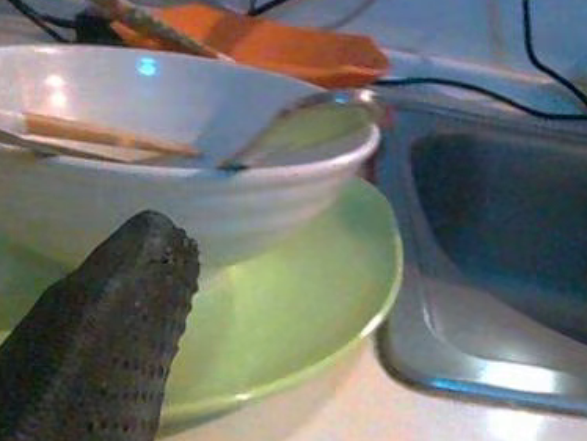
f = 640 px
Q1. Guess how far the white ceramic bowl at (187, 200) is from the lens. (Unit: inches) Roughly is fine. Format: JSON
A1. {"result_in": 7}

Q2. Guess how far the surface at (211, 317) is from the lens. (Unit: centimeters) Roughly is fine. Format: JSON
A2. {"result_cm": 22}

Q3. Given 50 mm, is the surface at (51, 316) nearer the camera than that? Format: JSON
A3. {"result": false}

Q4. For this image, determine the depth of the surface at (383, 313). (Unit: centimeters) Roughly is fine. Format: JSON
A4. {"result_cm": 23}

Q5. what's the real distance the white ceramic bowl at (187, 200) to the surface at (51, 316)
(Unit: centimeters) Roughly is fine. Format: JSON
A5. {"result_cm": 10}

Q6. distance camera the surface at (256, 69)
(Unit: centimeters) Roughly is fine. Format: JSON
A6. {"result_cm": 29}

